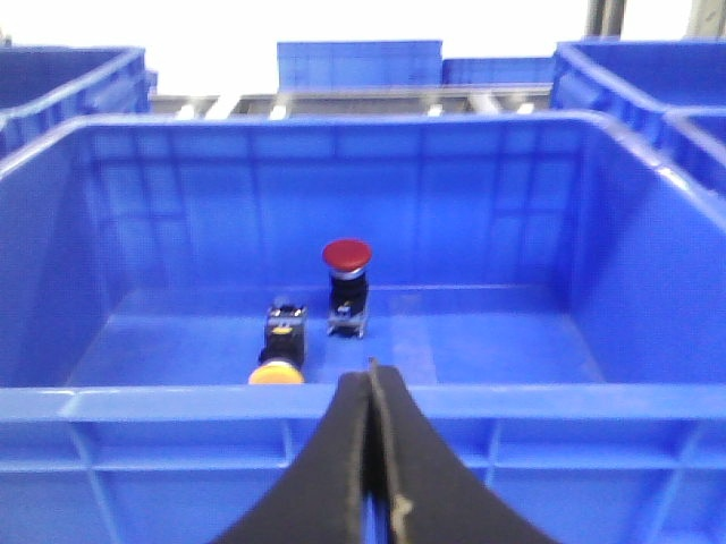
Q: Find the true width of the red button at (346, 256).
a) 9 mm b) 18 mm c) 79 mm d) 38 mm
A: d)
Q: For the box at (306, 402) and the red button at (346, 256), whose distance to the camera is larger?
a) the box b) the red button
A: b)
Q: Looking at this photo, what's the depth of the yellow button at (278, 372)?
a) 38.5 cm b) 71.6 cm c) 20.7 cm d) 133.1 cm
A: a)
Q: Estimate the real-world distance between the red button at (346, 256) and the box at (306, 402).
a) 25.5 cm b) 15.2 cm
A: a)
